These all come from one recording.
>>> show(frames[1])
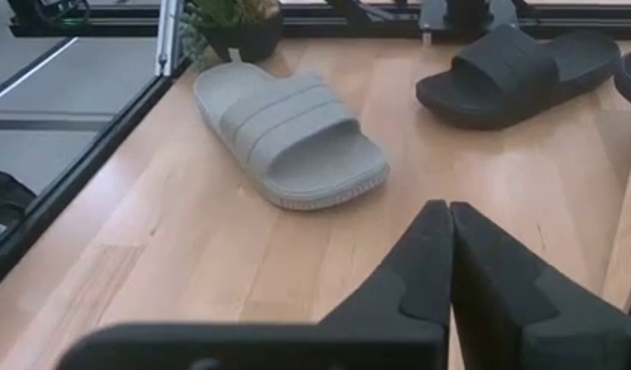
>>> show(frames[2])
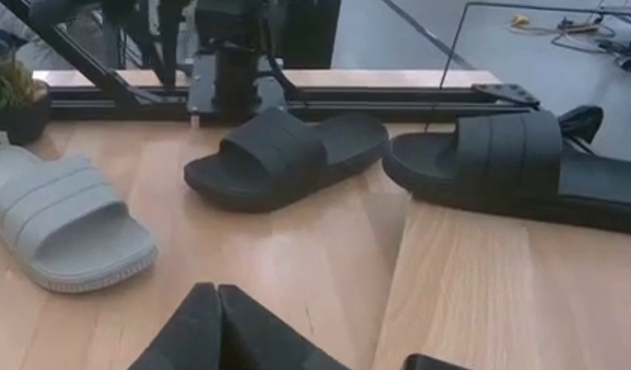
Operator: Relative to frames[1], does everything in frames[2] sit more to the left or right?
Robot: Left
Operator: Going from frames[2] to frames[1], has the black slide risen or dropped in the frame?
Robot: Risen
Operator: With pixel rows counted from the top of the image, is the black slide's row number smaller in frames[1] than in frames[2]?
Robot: Yes
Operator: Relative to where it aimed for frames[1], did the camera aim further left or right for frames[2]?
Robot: Right
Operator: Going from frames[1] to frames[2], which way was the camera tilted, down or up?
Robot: Up
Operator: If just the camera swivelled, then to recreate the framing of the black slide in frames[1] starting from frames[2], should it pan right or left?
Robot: Left
